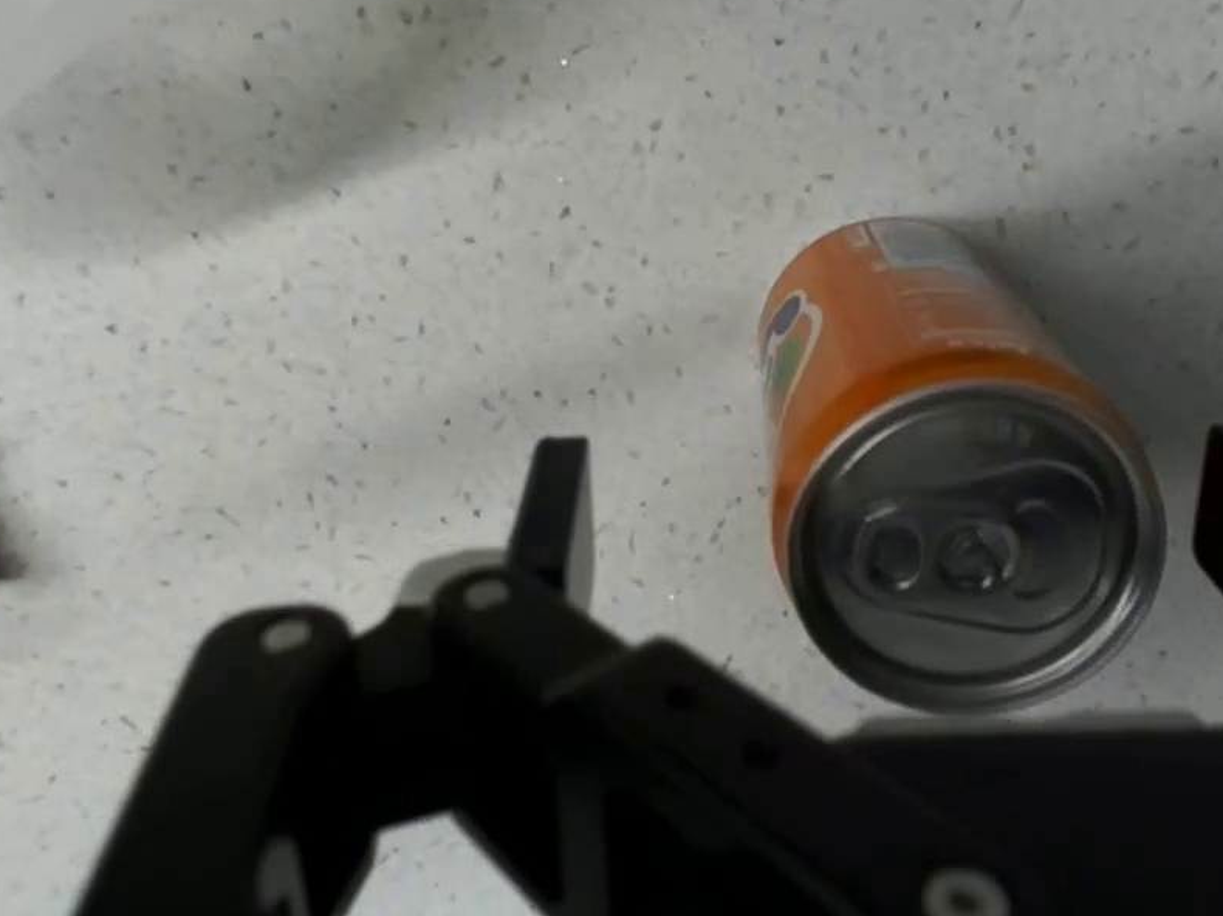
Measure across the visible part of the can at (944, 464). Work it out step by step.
Physical span ≈ 5.6 cm
Edge pixels: (791, 600), (1065, 358)
Span in pixels = √((1065 - 791)² + (600 - 358)²) = 366 px
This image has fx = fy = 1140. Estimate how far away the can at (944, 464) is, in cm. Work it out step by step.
Depth = focal length · physical span / span in pixels = 1140 · 5.6 / 366 = 17.4 cm
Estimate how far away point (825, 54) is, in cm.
24.5
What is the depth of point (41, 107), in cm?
25.4
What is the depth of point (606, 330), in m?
0.266
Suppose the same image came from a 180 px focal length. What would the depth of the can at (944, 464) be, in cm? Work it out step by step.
Depth = focal length · physical span / span in pixels = 180 · 5.6 / 366 = 2.8 cm
